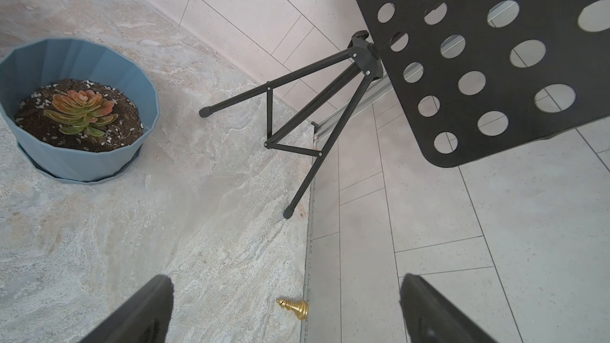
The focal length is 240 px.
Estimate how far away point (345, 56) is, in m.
0.367
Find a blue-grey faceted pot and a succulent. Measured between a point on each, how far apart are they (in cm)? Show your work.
Blue-grey faceted pot: pixel (47, 61), depth ≈ 27.4 cm
Succulent: pixel (82, 107), depth ≈ 28.4 cm
Difference across the image ≈ 5.8 cm
Depth difference = 28.4 − 27.4 = 1.0 cm
Distance = √(difference across the image² + depth difference²) = √(5.8² + 1.0²) = 5.9 cm
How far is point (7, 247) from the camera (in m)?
0.265
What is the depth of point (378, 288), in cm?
41.4
